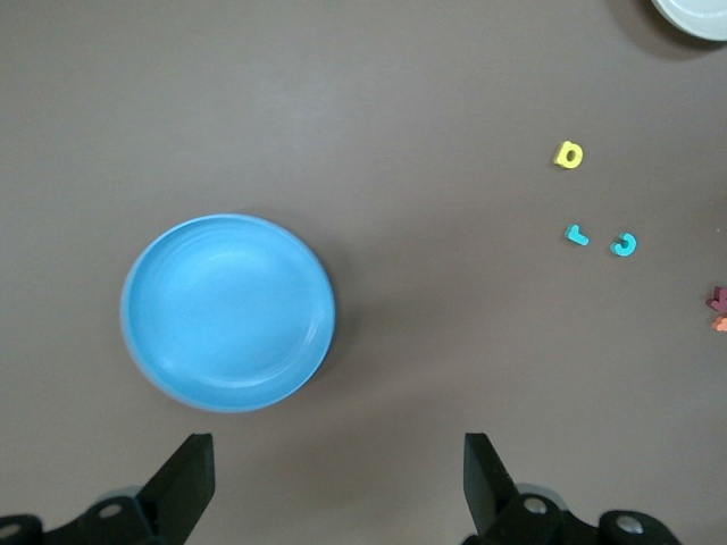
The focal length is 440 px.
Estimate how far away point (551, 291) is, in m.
0.484
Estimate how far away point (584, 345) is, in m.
0.503
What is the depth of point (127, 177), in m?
0.408
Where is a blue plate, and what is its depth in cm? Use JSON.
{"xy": [228, 307], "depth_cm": 43.7}
